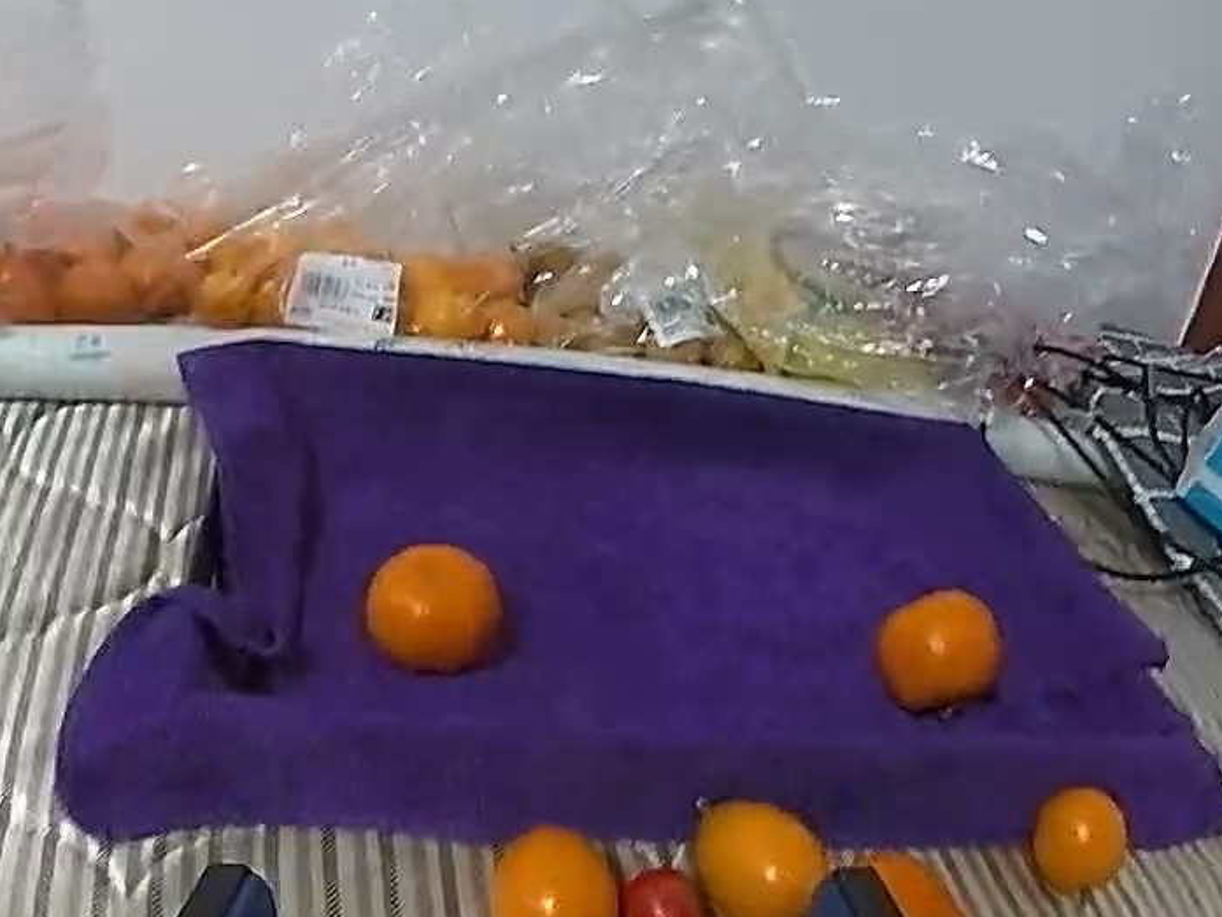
If your backpack had only a little room left, which would be harder to squeeze in: the orange near x=428, y=600 or the purple terry towel near x=700, y=560?
a. the purple terry towel
b. the orange

a.

Would the gripper need to open wider for the purple terry towel near x=700, y=560 than for the orange near x=428, y=600?
a. no
b. yes

b.

